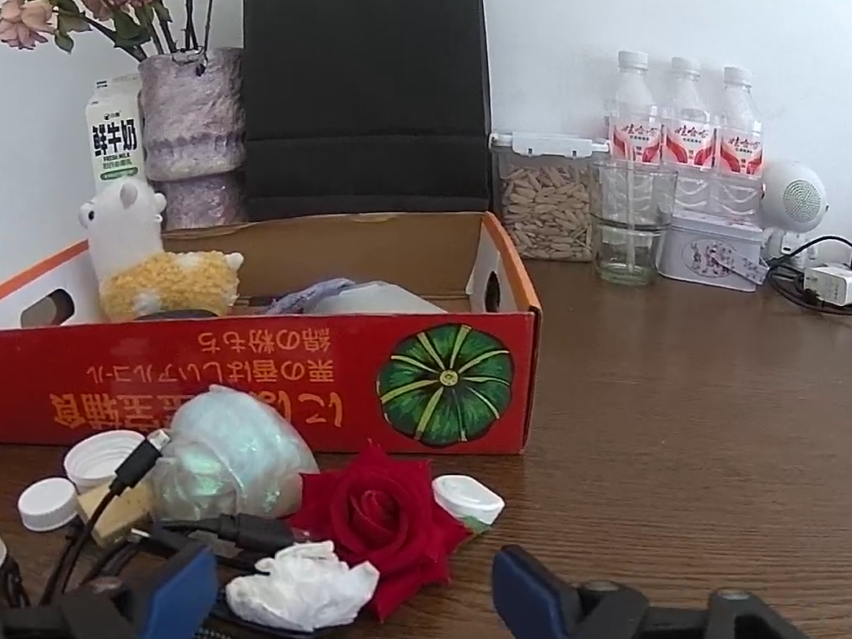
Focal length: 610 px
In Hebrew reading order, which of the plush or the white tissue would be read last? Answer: The plush
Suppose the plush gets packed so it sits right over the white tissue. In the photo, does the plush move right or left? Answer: Right
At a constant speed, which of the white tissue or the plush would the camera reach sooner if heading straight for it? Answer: The white tissue
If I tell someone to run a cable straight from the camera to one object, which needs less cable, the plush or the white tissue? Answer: The white tissue
